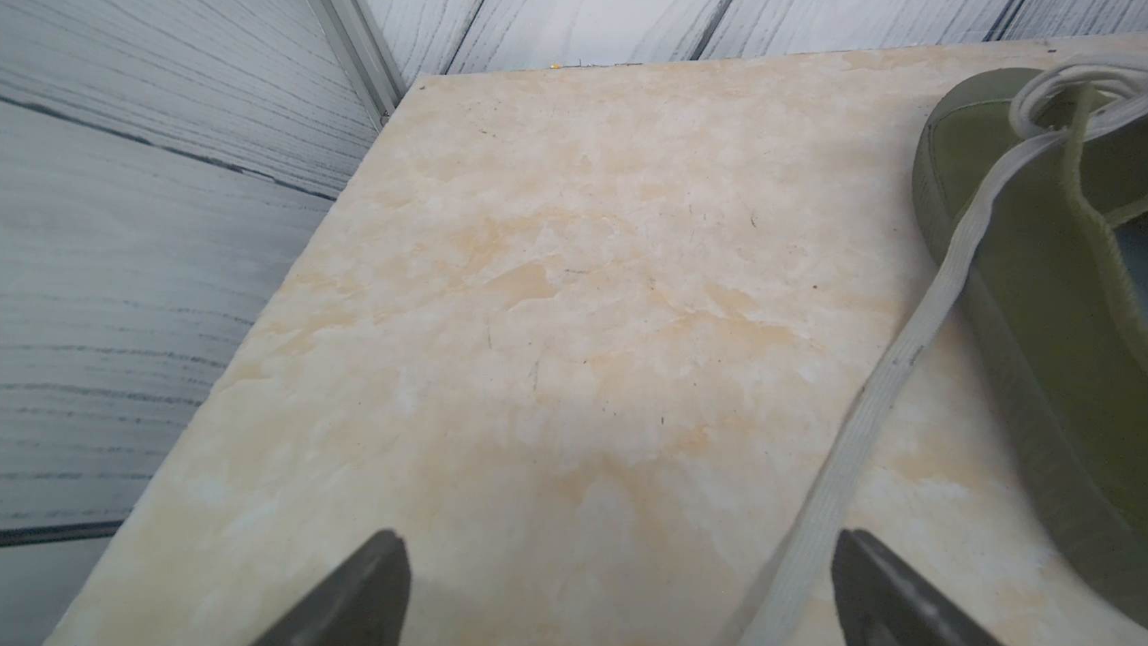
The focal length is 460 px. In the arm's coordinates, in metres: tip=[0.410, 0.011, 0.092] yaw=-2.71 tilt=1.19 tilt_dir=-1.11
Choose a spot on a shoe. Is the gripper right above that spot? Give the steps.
Shoe: pixel (1069, 362)
Where the gripper would land: (626, 607)
Error right in the picture ~ 0.153 m
Error up in the picture ~ 0.056 m
Picture right, in the arm's axes = (cos(yaw), sin(yaw)) = (cos(-2.71), sin(-2.71)) = (-0.908, -0.418)
Picture up, in the arm's axes = (-sin(yaw), cos(yaw)) = (0.418, -0.908)
Move = error right * picture right + error up * picture up = 0.153 * (-0.908, -0.418) + 0.056 * (0.418, -0.908) = (-0.116, -0.115) m
New position = tip + move = (0.410, 0.011) + (-0.116, -0.115) = (0.294, -0.104) m
Length of the move = sqrt((-0.116)**2 + (-0.115)**2) = 0.163 m
Lined up (within 0.02 m)? 0.163 >= 0.02, so no
